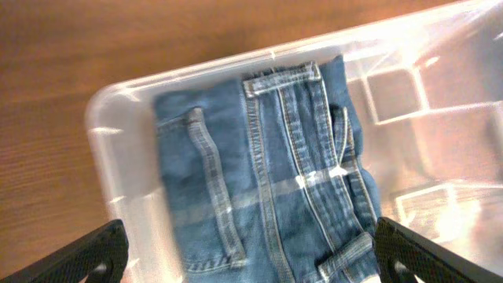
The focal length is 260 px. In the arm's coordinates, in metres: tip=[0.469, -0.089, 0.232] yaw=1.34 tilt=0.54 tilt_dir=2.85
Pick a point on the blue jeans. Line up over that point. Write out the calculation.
Blue jeans: pixel (273, 199)
Spot straight below the gripper: (245, 192)
Gap right in the picture ≈ 0.026 m
Gap up in the picture ≈ -0.007 m
Picture right, in the arm's axes = (cos(yaw), sin(yaw)) = (cos(1.34), sin(1.34)) = (0.229, 0.973)
Picture up, in the arm's axes = (-sin(yaw), cos(yaw)) = (-0.973, 0.229)
Move = gap right · picture right + gap up · picture up = 0.026 · (0.229, 0.973) + (-0.007) · (-0.973, 0.229) = (0.013, 0.024) m
Target = tip + move = (0.469, -0.089) + (0.013, 0.024) = (0.482, -0.065) m
Length of the move = √(0.013² + 0.024²) = 0.027 m
Lined up before moving (within 0.02 m)? 0.027 ≥ 0.02, so no
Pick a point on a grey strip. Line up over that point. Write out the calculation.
Grey strip: pixel (198, 130)
Spot straight below the gripper: (245, 192)
Gap right in the picture ≈ -0.040 m
Gap up in the picture ≈ 0.052 m
Picture right, in the arm's axes = (cos(yaw), sin(yaw)) = (cos(1.34), sin(1.34)) = (0.229, 0.973)
Picture up, in the arm's axes = (-sin(yaw), cos(yaw)) = (-0.973, 0.229)
Move = gap right · picture right + gap up · picture up = -0.040 · (0.229, 0.973) + 0.052 · (-0.973, 0.229) = (-0.060, -0.027) m
Target = tip + move = (0.469, -0.089) + (-0.060, -0.027) = (0.409, -0.116) m
Length of the move = √((-0.060)² + (-0.027)²) = 0.066 m
Lined up before moving (within 0.02 m)? 0.066 ≥ 0.02, so no
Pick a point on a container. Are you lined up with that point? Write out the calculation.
Container: pixel (423, 149)
Spot straight below the gripper: (245, 192)
Gap right in the picture ≈ 0.249 m
Gap up in the picture ≈ 0.047 m
Picture right, in the arm's axes = (cos(yaw), sin(yaw)) = (cos(1.34), sin(1.34)) = (0.229, 0.973)
Picture up, in the arm's axes = (-sin(yaw), cos(yaw)) = (-0.973, 0.229)
Move = gap right · picture right + gap up · picture up = 0.249 · (0.229, 0.973) + 0.047 · (-0.973, 0.229) = (0.011, 0.253) m
Target = tip + move = (0.469, -0.089) + (0.011, 0.253) = (0.480, 0.164) m
Length of the move = √(0.011² + 0.253²) = 0.253 m
Lined up (within 0.02 m)? 0.253 ≥ 0.02, so no
